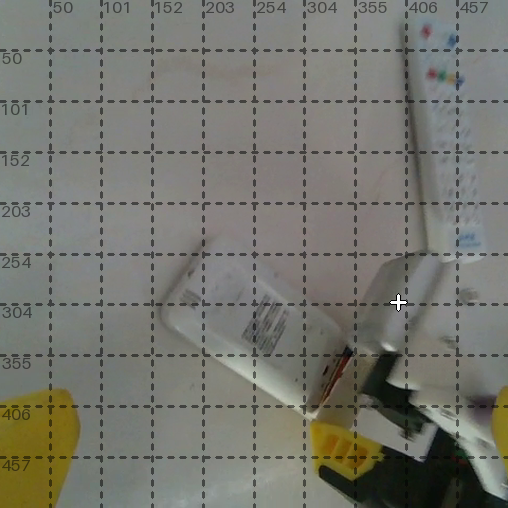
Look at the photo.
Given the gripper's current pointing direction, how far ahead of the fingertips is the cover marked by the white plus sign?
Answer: about 5cm
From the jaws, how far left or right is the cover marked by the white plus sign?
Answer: right by 4cm
